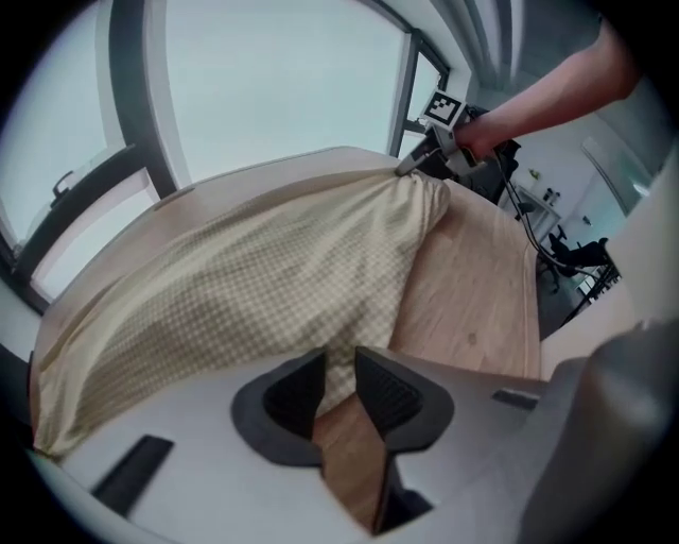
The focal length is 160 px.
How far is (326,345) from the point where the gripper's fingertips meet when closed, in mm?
18

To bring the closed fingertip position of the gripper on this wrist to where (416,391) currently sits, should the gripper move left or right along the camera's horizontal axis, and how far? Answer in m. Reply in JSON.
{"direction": "right", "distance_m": 0.023}

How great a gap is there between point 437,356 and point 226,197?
0.40 meters

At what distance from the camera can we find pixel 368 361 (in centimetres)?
8.6

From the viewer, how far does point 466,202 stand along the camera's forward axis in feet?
1.06

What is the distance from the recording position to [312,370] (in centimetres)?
8.2

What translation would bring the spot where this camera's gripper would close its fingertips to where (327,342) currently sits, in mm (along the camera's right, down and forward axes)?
(-17, -1, 1)

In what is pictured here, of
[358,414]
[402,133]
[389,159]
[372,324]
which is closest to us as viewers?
[358,414]

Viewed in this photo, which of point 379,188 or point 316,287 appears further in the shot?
point 379,188

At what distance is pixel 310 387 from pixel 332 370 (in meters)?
0.03

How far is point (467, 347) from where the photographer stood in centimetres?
11.5

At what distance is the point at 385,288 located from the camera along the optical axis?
0.14 m

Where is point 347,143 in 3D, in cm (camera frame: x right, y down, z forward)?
(5.0, -88.8, 95.1)

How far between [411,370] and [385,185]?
30.1cm

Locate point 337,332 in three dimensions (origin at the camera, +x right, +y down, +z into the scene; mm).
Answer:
(-2, 46, 115)

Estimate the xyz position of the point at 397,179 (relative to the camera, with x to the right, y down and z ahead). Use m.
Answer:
(0.119, -0.191, 0.297)

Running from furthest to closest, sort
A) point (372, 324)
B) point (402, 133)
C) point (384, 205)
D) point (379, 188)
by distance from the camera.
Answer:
point (402, 133) > point (379, 188) > point (384, 205) > point (372, 324)

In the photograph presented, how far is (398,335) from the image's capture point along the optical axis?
0.12 meters

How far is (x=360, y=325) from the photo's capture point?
0.12m

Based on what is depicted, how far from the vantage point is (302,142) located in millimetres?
753

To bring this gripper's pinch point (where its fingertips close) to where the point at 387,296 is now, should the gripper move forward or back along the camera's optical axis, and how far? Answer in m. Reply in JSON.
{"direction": "forward", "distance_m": 0.022}

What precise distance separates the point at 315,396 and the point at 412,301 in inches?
4.51

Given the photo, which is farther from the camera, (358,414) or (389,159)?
(389,159)

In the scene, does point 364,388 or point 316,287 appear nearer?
point 364,388

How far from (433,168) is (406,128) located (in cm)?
150.5

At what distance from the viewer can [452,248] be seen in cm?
20.0

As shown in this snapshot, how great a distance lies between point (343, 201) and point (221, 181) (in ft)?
1.11
